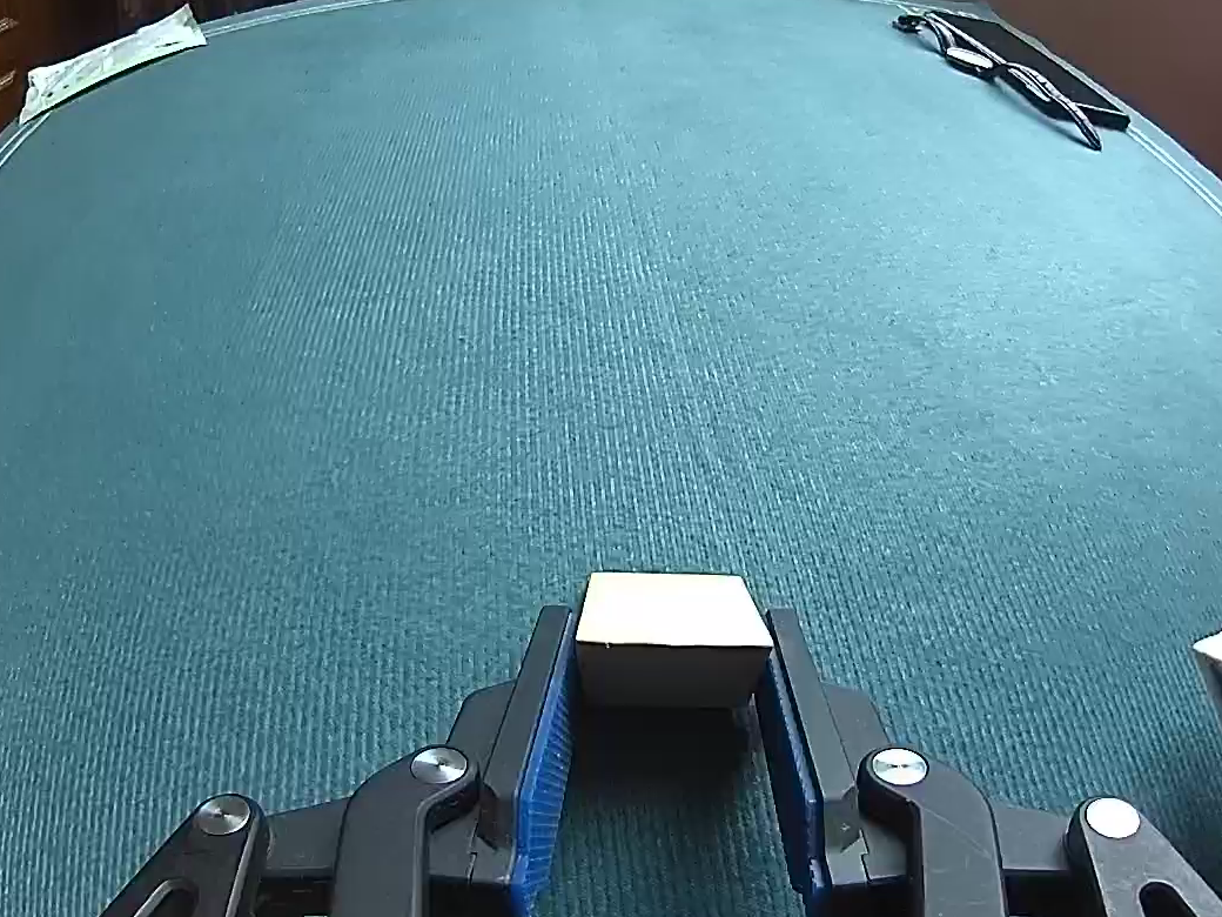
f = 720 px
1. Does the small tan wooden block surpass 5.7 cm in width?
Nope
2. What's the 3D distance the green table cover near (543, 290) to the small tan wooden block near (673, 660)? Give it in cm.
12.2 cm
